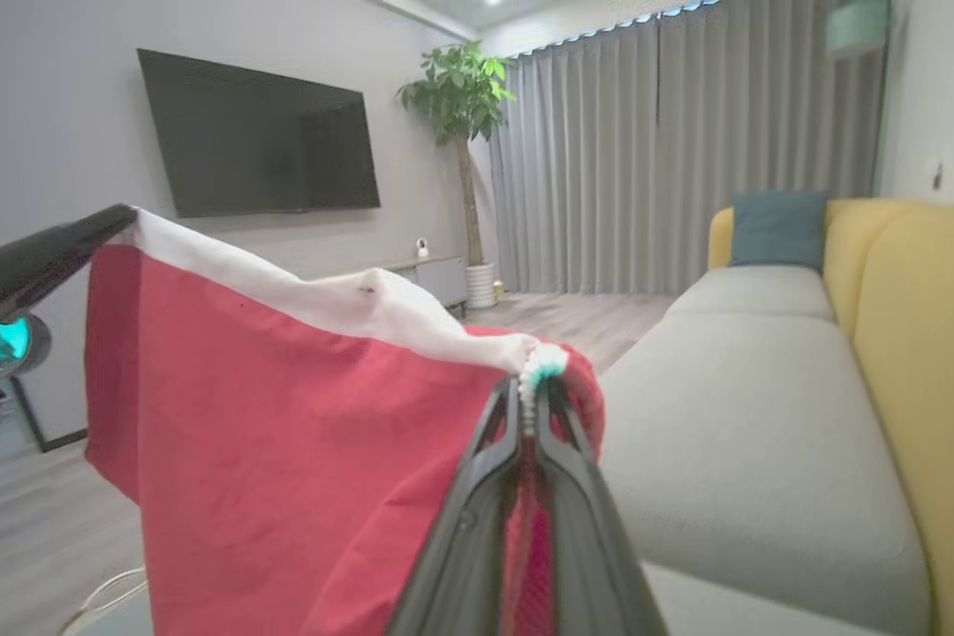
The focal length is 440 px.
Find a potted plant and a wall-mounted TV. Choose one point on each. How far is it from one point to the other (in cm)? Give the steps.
Potted plant: pixel (458, 88), depth ≈ 311.2 cm
Wall-mounted TV: pixel (258, 132), depth ≈ 224.9 cm
Gap across the image ≈ 118.5 cm
Depth gap = 311.2 - 224.9 = 86.3 cm
Straight-line distance = √(gap across the image² + depth gap²) = √(118.5² + 86.3²) = 146.6 cm
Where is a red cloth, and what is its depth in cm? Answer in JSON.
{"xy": [295, 458], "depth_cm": 17.8}
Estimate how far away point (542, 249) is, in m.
4.161
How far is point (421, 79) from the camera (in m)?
3.244
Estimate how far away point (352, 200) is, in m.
2.783
